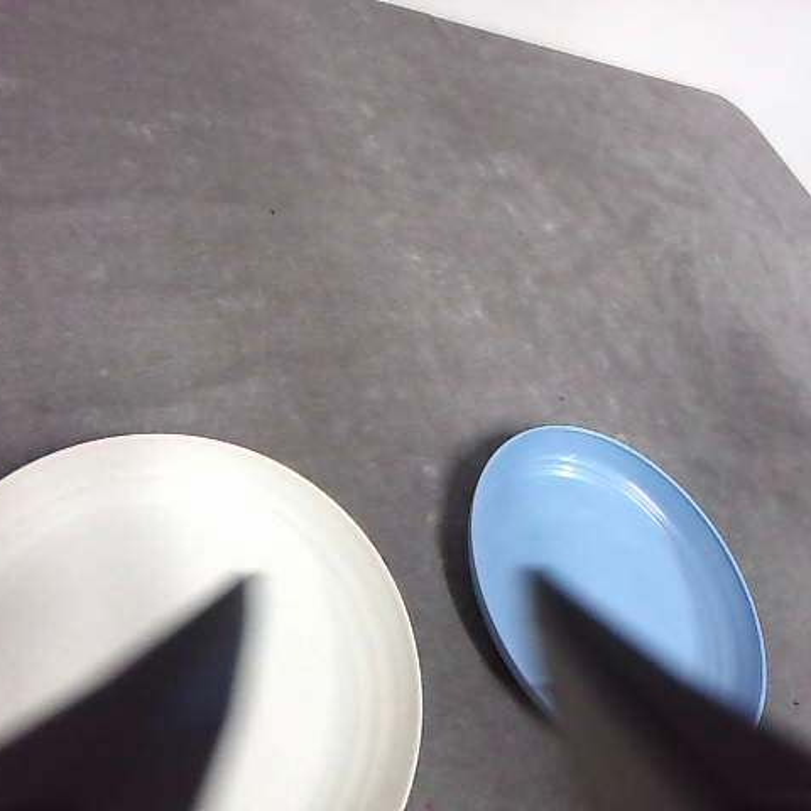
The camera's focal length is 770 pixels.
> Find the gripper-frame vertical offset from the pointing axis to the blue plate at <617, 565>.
It's 18.0 centimeters down.
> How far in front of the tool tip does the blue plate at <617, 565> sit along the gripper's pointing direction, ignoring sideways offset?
The blue plate at <617, 565> is 29.4 centimeters ahead.
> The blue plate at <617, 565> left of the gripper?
nope
